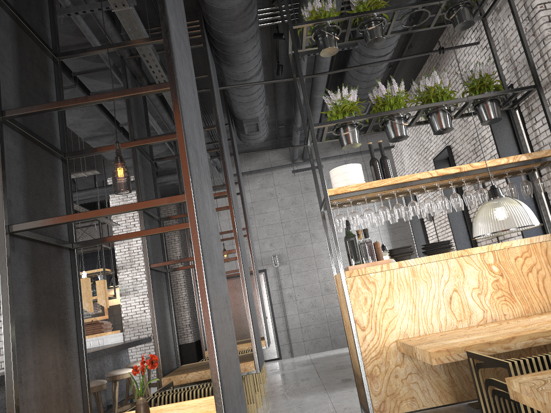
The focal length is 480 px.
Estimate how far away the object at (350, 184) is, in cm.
485.8
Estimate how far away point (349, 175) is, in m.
4.860
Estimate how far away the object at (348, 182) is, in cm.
487.0
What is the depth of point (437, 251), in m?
4.660
